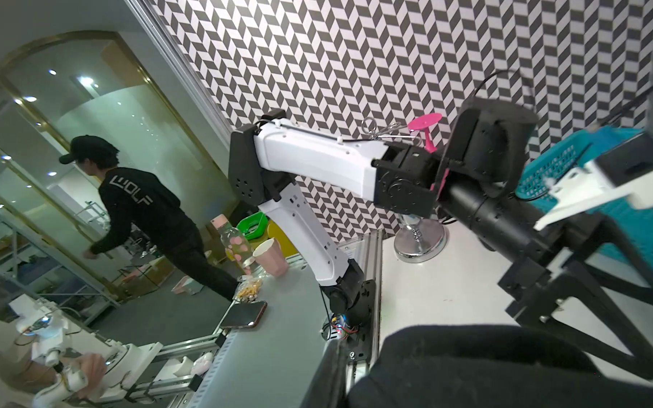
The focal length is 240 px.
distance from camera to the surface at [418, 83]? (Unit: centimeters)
Close to 55.3 centimeters.
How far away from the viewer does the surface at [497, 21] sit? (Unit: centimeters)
Estimated at 47.7 centimeters.
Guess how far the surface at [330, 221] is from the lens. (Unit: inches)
Close to 31.4 inches.
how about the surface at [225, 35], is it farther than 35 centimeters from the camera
Yes
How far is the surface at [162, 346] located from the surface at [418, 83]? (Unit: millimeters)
Around 1016 millimeters.
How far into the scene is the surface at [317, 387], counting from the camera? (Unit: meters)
The surface at [317, 387] sits about 0.067 meters away.
